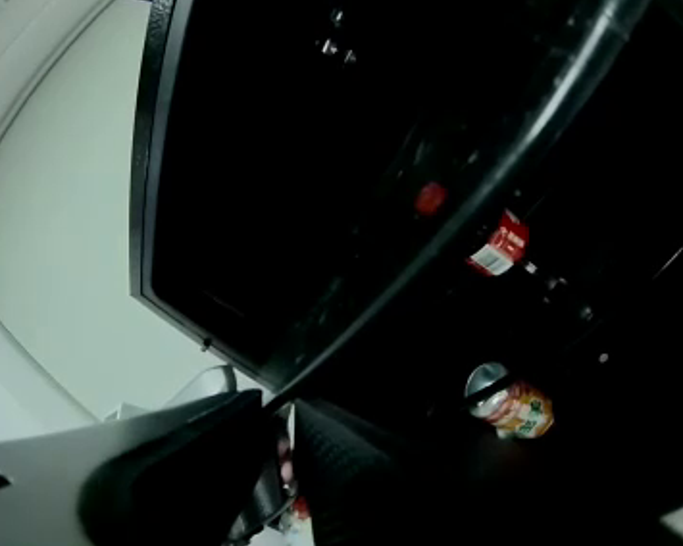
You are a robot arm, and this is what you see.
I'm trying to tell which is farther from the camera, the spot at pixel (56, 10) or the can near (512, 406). My answer is the spot at pixel (56, 10).
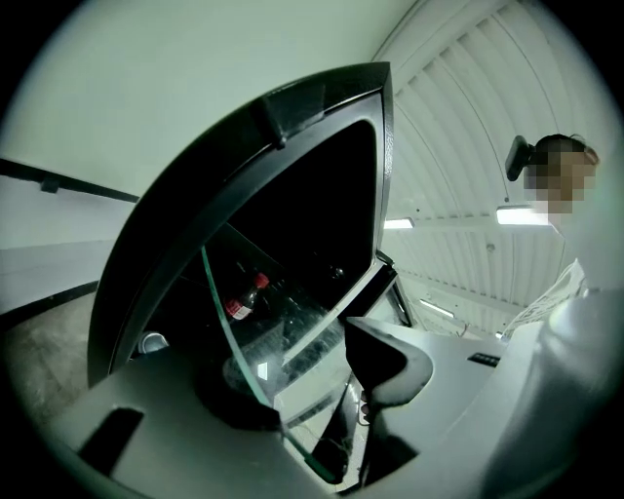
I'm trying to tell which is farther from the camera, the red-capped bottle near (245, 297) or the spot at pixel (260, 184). My answer is the red-capped bottle near (245, 297).
